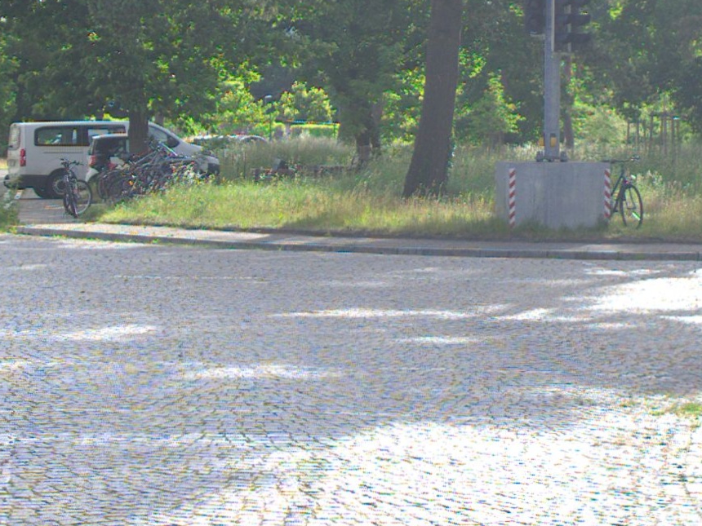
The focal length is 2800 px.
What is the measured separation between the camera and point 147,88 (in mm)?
58856

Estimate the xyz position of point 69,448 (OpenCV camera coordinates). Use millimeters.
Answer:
(-1350, 882, 13416)

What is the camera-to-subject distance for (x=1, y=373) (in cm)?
1739

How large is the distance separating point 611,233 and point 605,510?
26.4 meters

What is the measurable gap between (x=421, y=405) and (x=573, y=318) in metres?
7.77

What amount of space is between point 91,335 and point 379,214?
67.9 ft

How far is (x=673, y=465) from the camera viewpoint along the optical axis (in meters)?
13.8

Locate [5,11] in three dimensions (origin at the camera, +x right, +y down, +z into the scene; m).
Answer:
(-7.10, -5.13, 57.18)

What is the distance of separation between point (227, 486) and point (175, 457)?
998mm

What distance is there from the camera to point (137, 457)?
512 inches

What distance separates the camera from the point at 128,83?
191 ft

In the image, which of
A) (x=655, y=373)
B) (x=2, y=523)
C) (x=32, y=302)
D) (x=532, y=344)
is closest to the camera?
(x=2, y=523)

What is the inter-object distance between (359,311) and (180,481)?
38.3 feet

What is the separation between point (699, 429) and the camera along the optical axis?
1555 centimetres

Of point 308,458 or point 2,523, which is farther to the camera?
point 308,458

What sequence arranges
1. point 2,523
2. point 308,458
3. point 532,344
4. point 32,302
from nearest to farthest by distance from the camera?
point 2,523, point 308,458, point 532,344, point 32,302

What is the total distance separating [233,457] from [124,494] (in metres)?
1.56

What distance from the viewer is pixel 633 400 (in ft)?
54.8

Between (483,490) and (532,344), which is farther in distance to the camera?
(532,344)

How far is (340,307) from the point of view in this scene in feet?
79.8

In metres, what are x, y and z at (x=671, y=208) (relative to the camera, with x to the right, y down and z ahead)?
(5.14, -0.87, 45.01)

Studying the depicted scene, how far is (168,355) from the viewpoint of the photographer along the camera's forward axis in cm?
1881

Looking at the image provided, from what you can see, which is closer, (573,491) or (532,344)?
(573,491)
